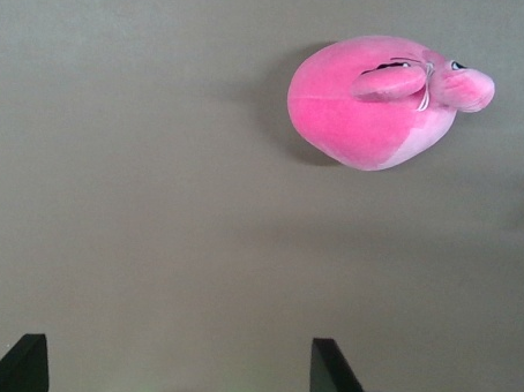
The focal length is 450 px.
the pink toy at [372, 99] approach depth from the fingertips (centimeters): 27.6
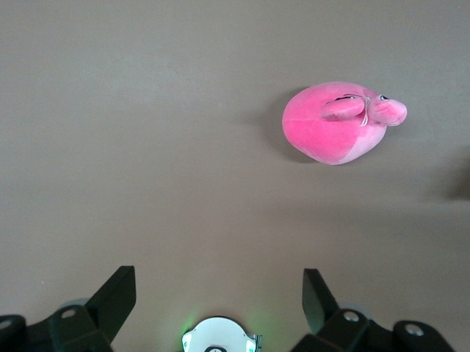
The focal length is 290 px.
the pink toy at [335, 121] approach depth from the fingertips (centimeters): 30.4
